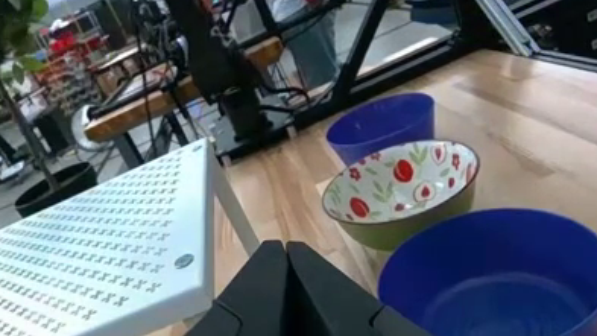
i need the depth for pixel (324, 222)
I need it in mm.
486 mm
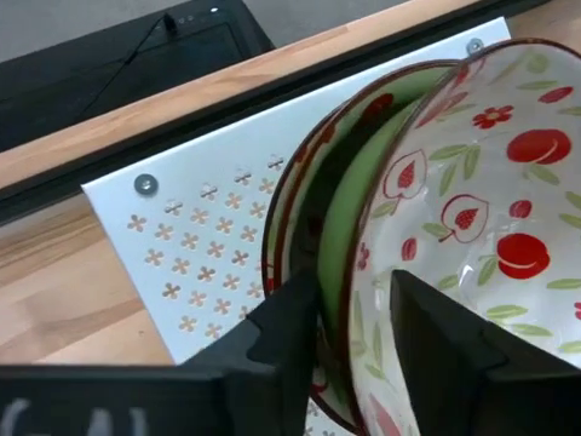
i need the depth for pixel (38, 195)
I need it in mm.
291 mm
